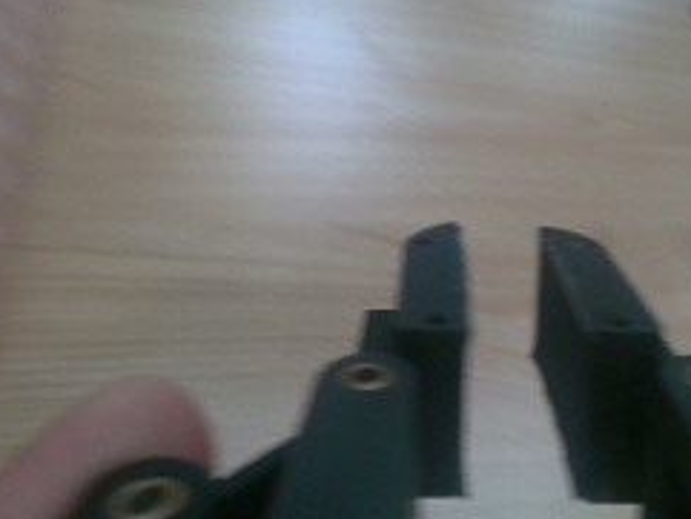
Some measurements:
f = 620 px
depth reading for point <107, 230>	0.172 m
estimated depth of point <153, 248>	0.171 m
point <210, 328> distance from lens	0.160 m
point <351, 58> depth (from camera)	0.240 m
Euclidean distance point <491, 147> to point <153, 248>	0.122 m
